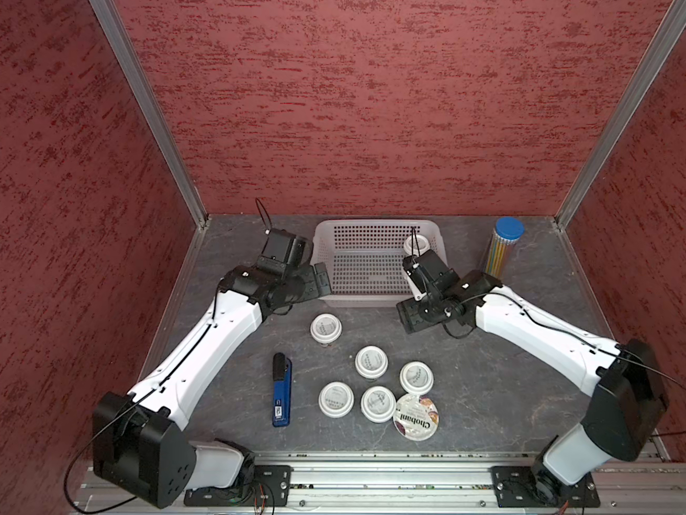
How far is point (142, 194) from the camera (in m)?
0.95
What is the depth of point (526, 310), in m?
0.54
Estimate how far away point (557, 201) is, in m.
1.23
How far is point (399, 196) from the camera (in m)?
1.21
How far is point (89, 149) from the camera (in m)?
0.77
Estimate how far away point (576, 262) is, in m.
1.19
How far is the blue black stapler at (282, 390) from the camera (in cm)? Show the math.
Physical size: about 15.7 cm
Edges: (282, 353), (282, 427)
Size in the image = 427 - 353 = 74 px
Focal length: about 380 px
Distance = focal length * physical size / size in the image = 380 * 15.7 / 74 = 80.6 cm
